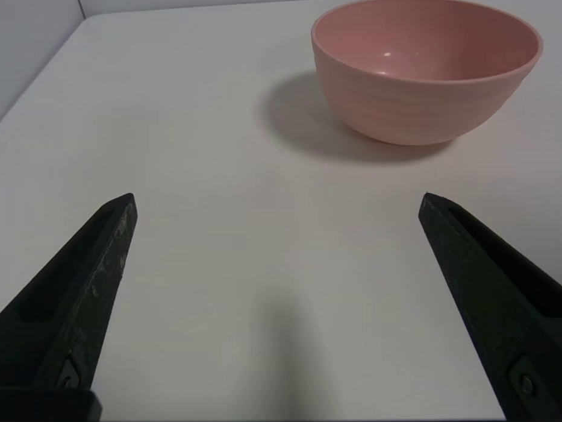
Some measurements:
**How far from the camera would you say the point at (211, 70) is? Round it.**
40 cm.

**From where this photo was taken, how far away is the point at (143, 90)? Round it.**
37 cm.

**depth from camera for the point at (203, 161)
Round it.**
29 cm.

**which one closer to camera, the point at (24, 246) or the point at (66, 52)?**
The point at (24, 246).

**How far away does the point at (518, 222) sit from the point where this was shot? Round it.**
25 cm.

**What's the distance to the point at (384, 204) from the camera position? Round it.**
26 cm.

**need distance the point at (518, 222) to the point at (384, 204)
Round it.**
8 cm.

